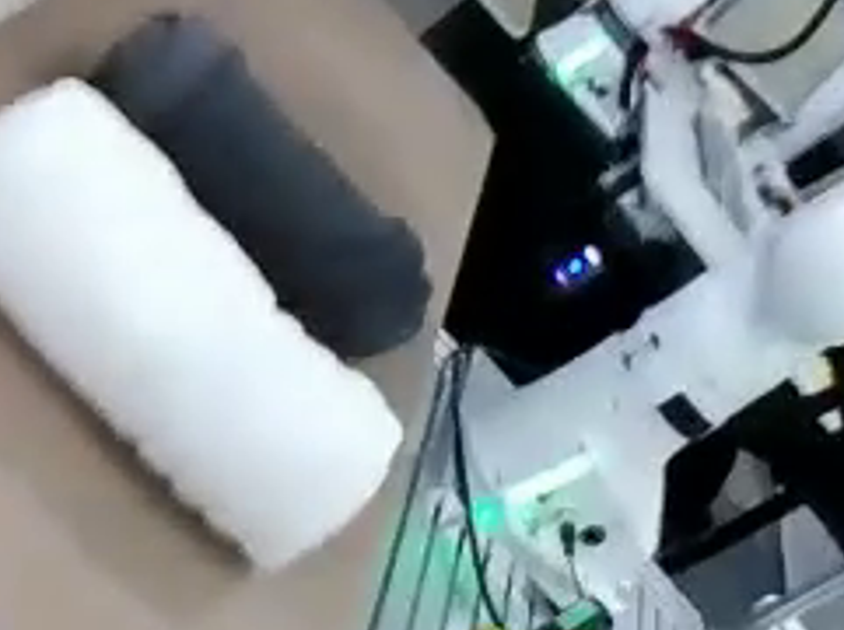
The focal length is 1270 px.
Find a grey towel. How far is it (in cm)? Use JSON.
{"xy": [344, 264], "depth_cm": 62.1}
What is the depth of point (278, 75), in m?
0.798
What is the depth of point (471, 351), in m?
1.159
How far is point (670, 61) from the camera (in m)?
2.509
